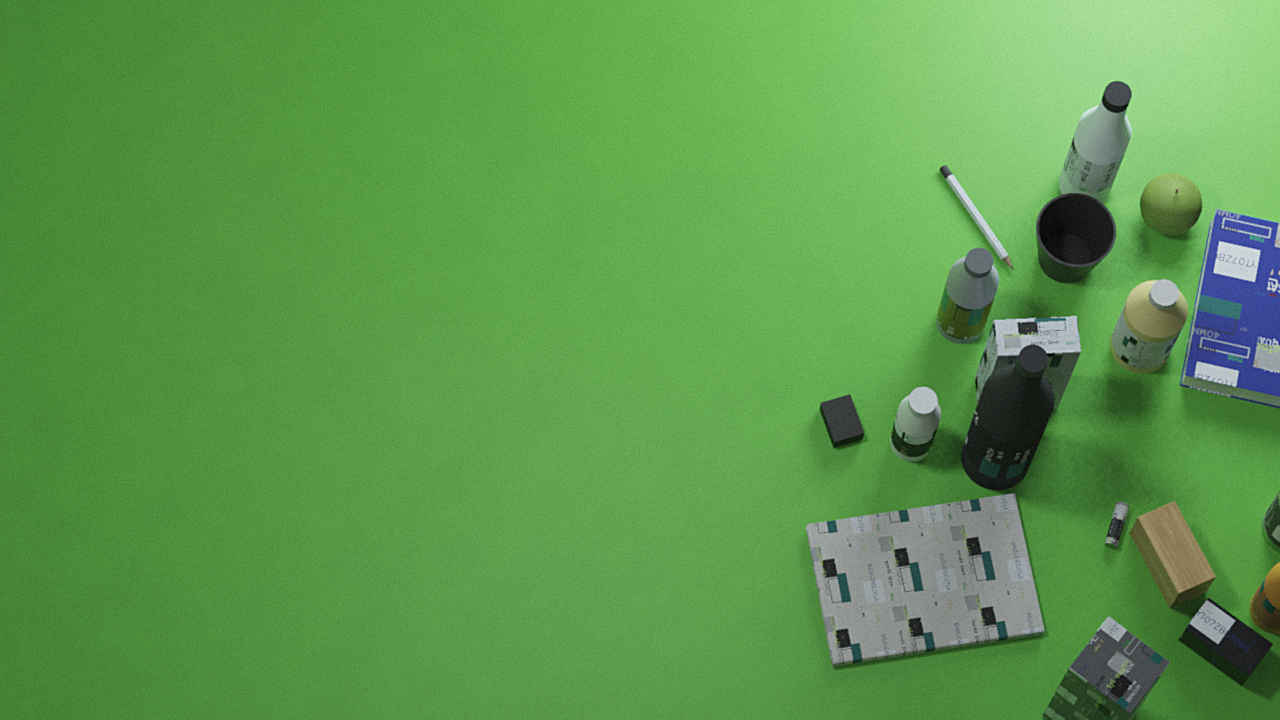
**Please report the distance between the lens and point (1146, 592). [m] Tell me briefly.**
Its depth is about 3.30 meters.

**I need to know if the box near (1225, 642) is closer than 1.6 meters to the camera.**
no

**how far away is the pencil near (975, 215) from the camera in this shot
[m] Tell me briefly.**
It's roughly 3.45 meters from the lens.

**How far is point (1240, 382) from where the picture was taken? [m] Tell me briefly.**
I'd estimate 3.35 meters.

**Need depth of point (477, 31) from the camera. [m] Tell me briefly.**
About 3.53 meters.

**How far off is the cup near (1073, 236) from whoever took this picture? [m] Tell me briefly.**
The depth is 3.45 meters.

